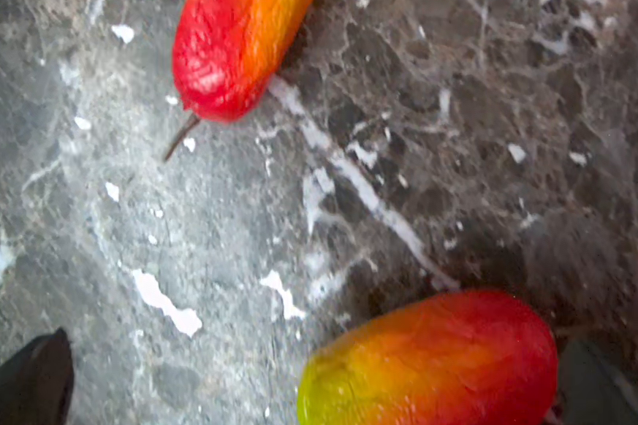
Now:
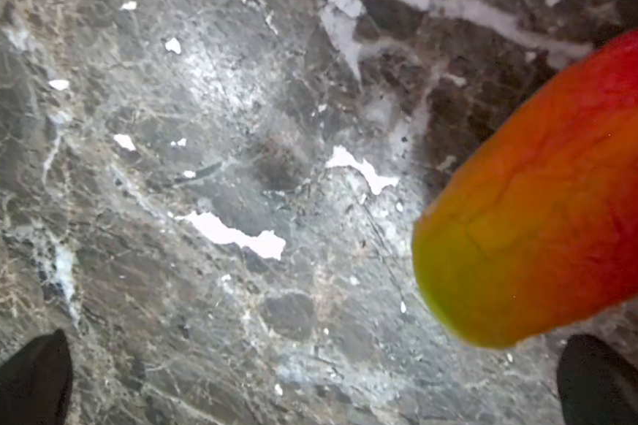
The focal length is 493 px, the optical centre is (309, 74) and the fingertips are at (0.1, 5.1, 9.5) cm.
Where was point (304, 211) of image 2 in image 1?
[228, 307]
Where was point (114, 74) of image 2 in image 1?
[133, 139]
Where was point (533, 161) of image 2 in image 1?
[402, 349]
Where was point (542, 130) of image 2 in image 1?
[414, 331]
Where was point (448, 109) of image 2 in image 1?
[359, 281]
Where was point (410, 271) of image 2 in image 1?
[284, 386]
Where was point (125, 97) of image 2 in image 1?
[131, 160]
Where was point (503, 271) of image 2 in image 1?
[360, 415]
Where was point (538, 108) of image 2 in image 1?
[416, 315]
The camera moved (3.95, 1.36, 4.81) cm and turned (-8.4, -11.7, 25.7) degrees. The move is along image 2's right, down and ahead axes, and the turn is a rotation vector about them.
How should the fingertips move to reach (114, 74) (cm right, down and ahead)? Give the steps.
In image 1: (133, 139)
Lens distortion: small
Without the rotation = (133, 139) rotated by (8.4, 11.7, -25.7) degrees = (266, 111)
Parallax in x = 266 - 114 = 152 px
Pixels from centre = 266 - 309 = -43 px
Depth = (focal length * move right - pixels from centre * move ahead) / parallax = (493 * 3.95 - (-43) * 4.81) / 152 = (1947.35 - (-206.83)) / 152 = 2154.18 / 152 = 14.2 cm
Right of the camera = (x - centre x) * depth / focal length = (114 - 309) * 14.2 / 493 = -5.6 cm
Down from the camera = (y - centre y) * depth / focal length = (74 - 74) * 14.2 / 493 = 0.0 cm
From the fingertips = (right, down, depth) - fingertips = (-5.6, 0.0, 14.2) - (0.1, 5.1, 9.5) = (-5.7, -5.1, 4.7) cm
Between the fingers? no
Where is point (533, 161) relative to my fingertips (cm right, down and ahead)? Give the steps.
In image 1: (402, 349)
Lens distortion: small, but non-square pixels can throw off triangulation
Depth ~ 9.4 cm
Right of the camera ~ 4.3 cm
Down from the camera ~ 1.5 cm
From the fingertips = (right, down, depth) - fingertips = (4.3, 1.5, 9.4) - (0.1, 5.1, 9.5) = (4.2, -3.6, -0.1) cm
Between the fingers? no
